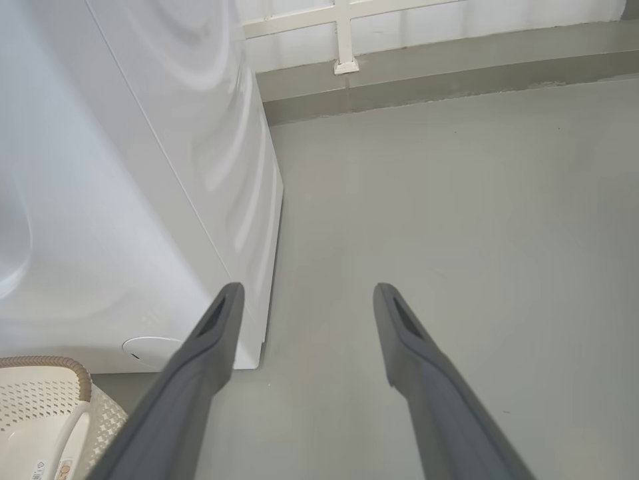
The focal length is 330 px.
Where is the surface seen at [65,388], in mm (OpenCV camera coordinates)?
(-325, 191, 390)

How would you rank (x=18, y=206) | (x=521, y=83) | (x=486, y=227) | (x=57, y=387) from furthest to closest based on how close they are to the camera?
(x=521, y=83) > (x=486, y=227) > (x=57, y=387) > (x=18, y=206)

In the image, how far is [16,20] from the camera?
13.9 cm

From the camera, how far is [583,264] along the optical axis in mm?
485

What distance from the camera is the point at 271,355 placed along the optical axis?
46.0 cm

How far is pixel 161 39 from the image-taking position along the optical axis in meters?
0.252

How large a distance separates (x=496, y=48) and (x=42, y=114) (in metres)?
1.052

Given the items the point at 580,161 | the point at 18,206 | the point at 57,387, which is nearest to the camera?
the point at 18,206

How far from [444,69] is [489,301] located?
660 millimetres

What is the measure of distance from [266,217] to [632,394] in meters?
0.505

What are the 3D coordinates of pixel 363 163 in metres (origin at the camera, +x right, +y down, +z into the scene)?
(0.098, -0.171, 0.743)

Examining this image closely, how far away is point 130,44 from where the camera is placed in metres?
0.211

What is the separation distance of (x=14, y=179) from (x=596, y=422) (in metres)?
0.571

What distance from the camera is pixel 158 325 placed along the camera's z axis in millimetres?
347

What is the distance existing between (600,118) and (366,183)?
20.59 inches

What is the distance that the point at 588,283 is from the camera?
0.463m

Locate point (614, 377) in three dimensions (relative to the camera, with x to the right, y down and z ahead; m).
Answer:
(0.332, 0.154, 0.377)

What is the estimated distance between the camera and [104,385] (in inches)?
17.89

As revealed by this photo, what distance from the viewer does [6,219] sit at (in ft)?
0.834

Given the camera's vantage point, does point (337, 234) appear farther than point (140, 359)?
Yes

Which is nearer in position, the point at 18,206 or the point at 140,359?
the point at 18,206

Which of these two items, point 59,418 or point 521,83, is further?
point 521,83

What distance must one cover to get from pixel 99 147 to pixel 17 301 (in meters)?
0.250
